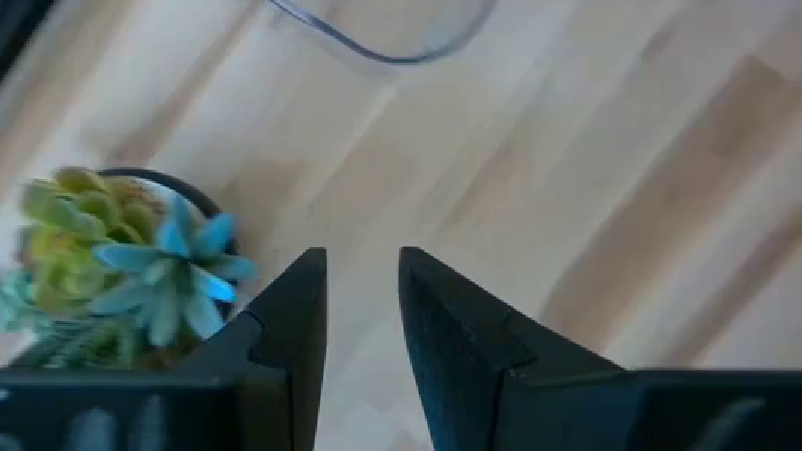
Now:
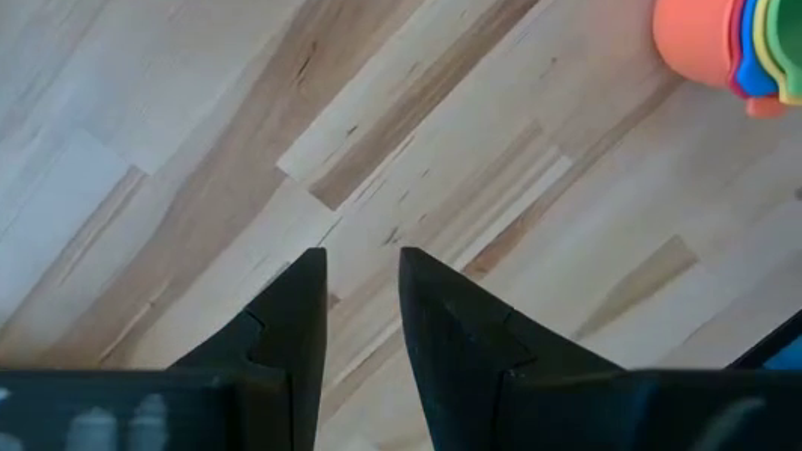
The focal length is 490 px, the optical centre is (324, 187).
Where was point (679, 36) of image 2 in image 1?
out of view
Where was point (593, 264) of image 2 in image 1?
out of view
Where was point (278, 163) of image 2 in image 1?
hidden
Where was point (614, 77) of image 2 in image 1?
out of view
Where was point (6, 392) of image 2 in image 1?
on the gripper
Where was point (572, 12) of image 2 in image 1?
out of view
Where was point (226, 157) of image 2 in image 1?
hidden
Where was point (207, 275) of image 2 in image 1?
out of view
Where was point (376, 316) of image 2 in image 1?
out of view
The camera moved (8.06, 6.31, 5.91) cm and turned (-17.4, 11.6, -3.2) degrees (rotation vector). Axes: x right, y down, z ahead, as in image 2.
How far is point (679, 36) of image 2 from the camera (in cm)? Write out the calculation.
Match in image 1: out of view, so can't triangulate
Depth by eye ≈ 23.9 cm
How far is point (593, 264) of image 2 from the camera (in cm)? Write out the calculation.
Match in image 1: out of view, so can't triangulate
Depth by eye ≈ 31.5 cm
